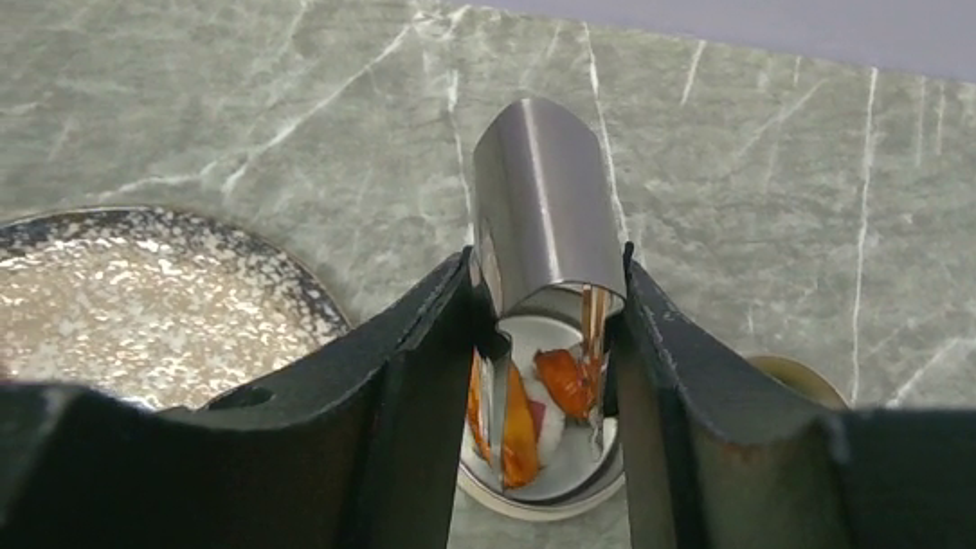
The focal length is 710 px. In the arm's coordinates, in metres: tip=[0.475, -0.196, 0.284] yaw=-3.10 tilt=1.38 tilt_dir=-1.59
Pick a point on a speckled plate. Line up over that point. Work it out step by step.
Speckled plate: at (162, 308)
Where the gripper would land: (545, 271)
Offset right in the image: about -0.145 m
Offset up in the image: about 0.058 m (as if seen from straight overhead; perspective puts the point's pixel below the landing spot)
Image right, in the arm's axes = (cos(yaw), sin(yaw)) = (cos(-3.10), sin(-3.10)) = (-0.999, -0.042)
Image up, in the arm's axes = (-sin(yaw), cos(yaw)) = (0.042, -0.999)
Move = offset right * image right + offset up * image up = -0.145 * (-0.999, -0.042) + 0.058 * (0.042, -0.999) = (0.147, -0.052) m
Goal = tip + move = (0.475, -0.196) + (0.147, -0.052) = (0.622, -0.248) m
Distance to move = sqrt(0.147^2 + (-0.052)^2) = 0.156 m
Lined up already (within 0.02 m)? 0.156 >= 0.02, so no
